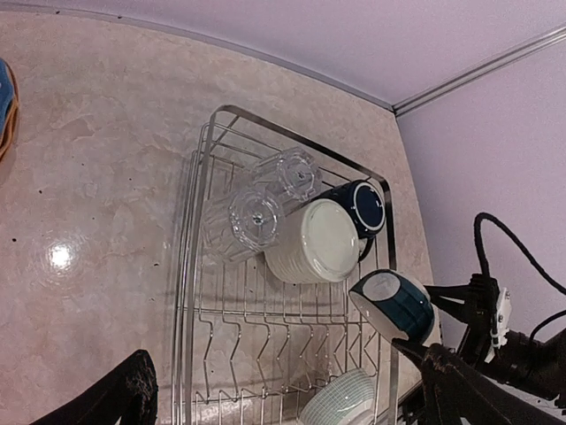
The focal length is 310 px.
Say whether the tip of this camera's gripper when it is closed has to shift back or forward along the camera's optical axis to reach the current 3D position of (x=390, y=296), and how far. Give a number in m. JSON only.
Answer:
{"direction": "forward", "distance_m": 0.215}

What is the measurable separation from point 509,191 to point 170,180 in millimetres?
762

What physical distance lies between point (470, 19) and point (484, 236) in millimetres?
532

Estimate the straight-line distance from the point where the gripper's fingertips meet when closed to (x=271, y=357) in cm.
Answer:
33.8

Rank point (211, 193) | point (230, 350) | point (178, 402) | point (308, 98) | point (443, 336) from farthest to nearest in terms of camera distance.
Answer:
point (443, 336), point (308, 98), point (211, 193), point (230, 350), point (178, 402)

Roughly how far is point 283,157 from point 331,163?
26.0 cm

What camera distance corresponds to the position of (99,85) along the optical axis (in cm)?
33.4

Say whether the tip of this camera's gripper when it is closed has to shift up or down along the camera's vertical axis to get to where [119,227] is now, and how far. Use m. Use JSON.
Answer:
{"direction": "up", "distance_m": 0.034}

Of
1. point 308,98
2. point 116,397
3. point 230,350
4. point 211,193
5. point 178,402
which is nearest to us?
point 116,397

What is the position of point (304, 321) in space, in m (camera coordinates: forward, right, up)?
(0.450, 0.031, -0.162)

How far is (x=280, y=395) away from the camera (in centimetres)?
38.9

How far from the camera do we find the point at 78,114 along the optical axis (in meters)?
0.310

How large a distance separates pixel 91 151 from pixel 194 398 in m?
0.316

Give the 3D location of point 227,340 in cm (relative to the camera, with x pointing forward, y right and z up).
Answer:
(36.6, -7.0, -15.9)

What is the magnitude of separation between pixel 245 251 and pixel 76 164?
22.0cm

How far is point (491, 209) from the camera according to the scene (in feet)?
2.249

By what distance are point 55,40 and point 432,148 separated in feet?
2.976

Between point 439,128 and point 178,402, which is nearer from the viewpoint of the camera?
point 178,402

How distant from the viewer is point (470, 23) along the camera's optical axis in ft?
1.650

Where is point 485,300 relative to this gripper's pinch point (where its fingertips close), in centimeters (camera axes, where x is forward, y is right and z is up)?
(13.4, 17.5, -2.6)

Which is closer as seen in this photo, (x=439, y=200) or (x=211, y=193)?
(x=211, y=193)

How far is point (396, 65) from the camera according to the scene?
26.42 inches

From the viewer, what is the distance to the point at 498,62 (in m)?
0.627

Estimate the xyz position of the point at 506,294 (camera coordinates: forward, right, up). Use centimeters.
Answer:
(22.3, 19.8, -7.2)

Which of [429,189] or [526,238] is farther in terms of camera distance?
[429,189]

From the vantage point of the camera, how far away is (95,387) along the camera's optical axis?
67 millimetres

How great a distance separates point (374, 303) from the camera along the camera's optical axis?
31.3 centimetres
